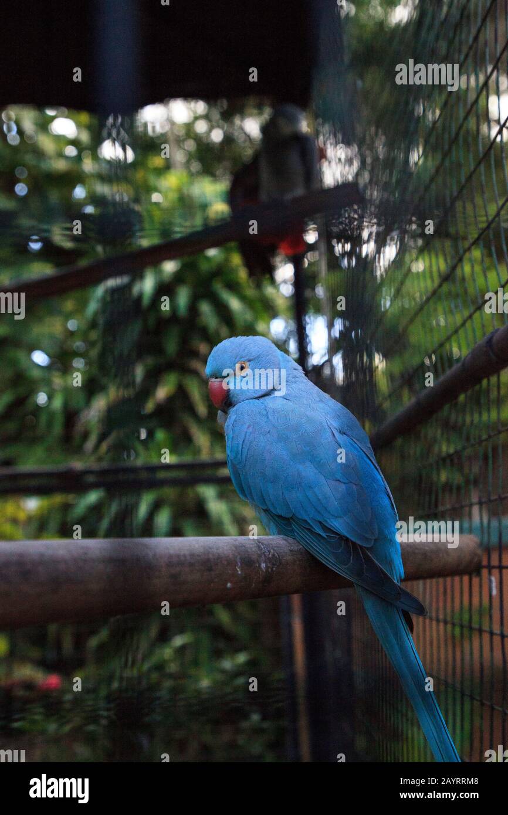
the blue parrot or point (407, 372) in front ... The blue parrot
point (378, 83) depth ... 791 mm
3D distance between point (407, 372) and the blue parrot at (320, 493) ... 244 mm
